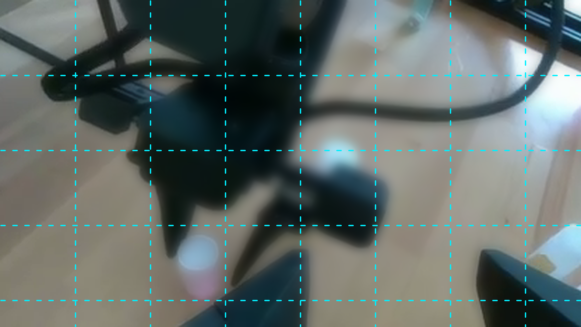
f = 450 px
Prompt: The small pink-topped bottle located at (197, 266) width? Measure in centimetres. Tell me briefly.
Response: Around 2.6cm across.

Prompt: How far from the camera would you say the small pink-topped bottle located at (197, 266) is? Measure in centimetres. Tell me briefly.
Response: Around 30.1cm.

